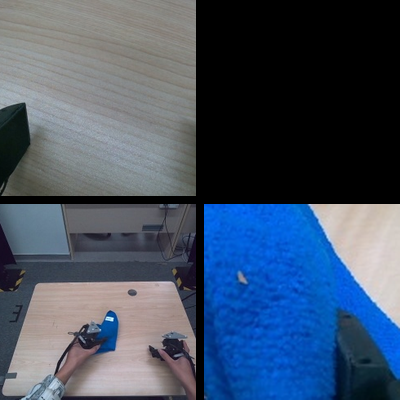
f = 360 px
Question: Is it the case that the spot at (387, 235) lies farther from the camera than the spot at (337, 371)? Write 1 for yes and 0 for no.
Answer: 1

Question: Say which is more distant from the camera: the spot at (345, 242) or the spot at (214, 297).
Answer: spot at (345, 242)

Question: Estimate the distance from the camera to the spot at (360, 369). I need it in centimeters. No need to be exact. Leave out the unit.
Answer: 8

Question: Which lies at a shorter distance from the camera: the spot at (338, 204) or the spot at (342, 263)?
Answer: spot at (342, 263)

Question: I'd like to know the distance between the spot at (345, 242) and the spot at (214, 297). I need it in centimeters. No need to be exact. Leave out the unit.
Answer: 12

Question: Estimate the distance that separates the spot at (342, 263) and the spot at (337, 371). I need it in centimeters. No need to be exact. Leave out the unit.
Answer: 10

